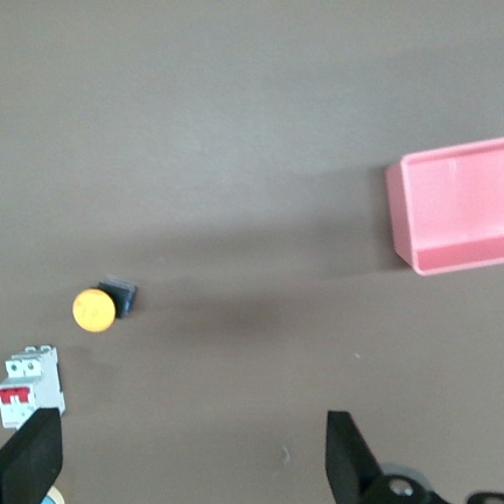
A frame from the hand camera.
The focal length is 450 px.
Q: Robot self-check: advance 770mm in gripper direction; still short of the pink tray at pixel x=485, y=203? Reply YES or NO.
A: NO
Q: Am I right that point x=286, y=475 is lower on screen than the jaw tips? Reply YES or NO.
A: YES
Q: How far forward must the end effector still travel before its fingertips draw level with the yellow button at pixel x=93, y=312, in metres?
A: 0.243m
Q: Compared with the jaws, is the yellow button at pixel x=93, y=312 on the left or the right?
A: Left
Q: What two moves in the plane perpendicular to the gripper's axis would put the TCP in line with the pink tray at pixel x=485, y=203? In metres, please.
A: Right: 0.281m, up: 0.081m
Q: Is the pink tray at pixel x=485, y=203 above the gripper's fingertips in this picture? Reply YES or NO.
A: YES
